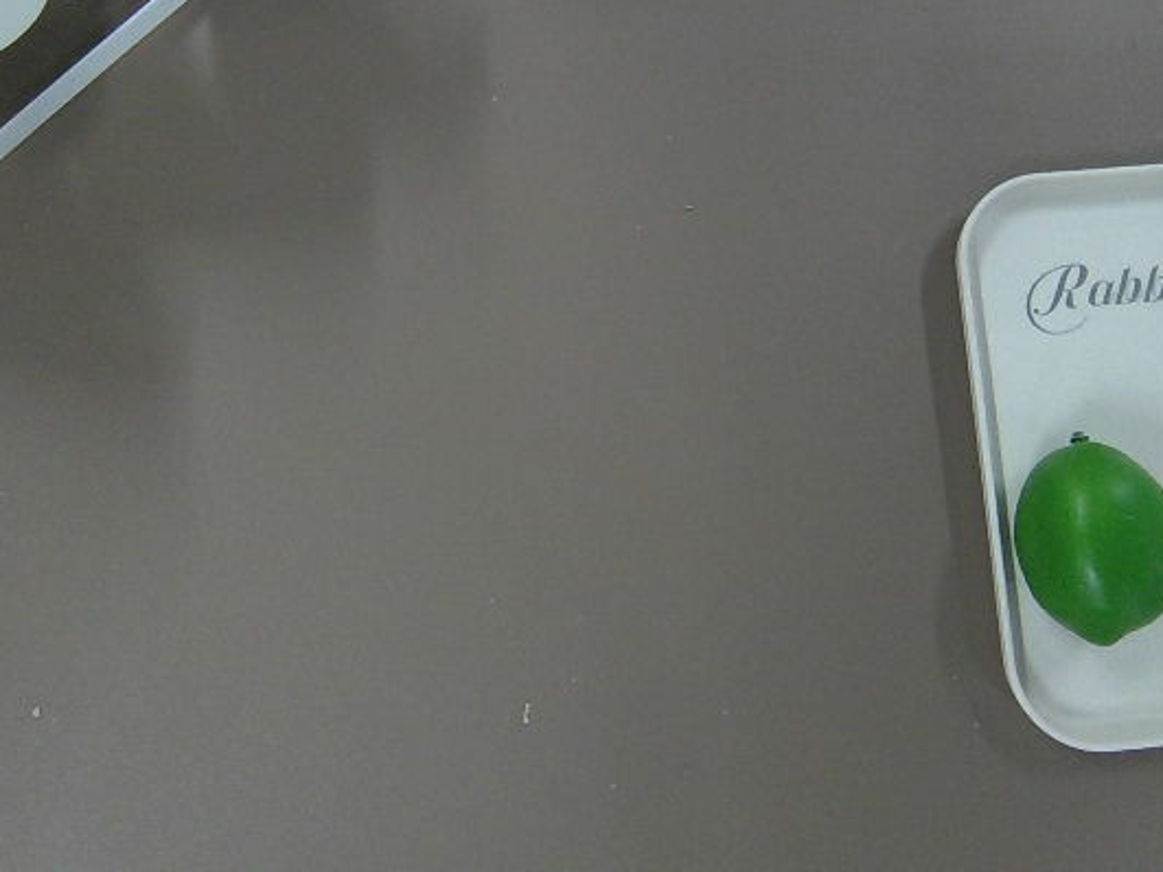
Judging by the image, how wide do you think the green lime is? Spell it out.
Answer: Six centimetres
